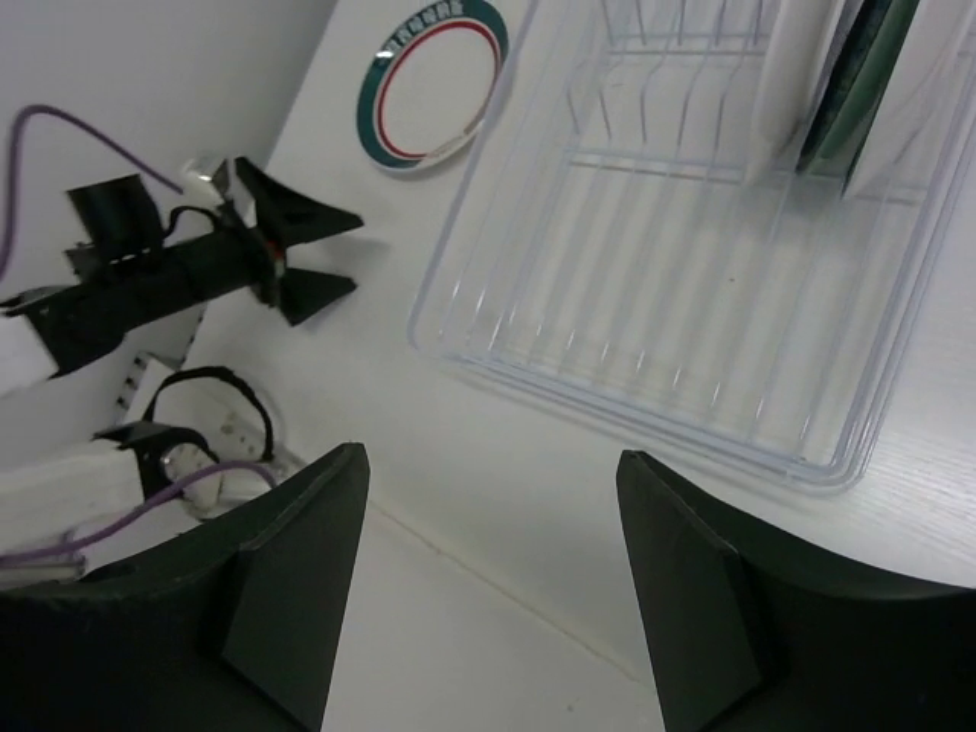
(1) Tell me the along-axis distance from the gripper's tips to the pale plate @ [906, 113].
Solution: about 203 millimetres
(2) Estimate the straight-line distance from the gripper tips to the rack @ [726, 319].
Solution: about 348 millimetres
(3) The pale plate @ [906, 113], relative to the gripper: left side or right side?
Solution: right
